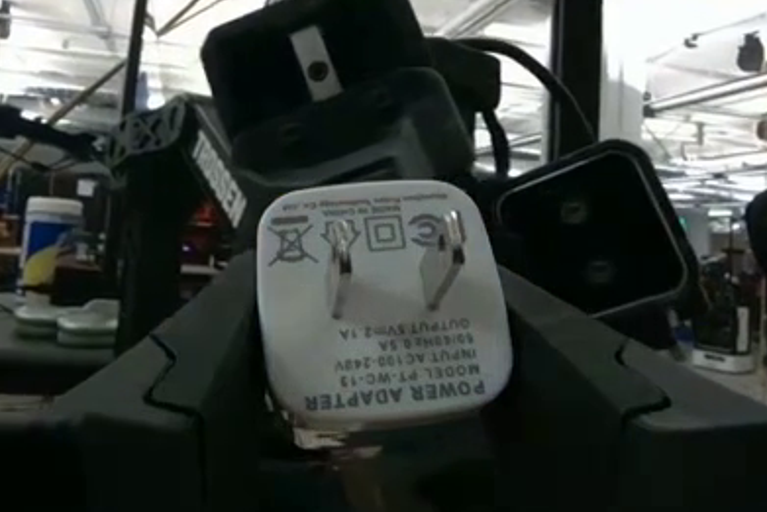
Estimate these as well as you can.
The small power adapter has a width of 33 mm.
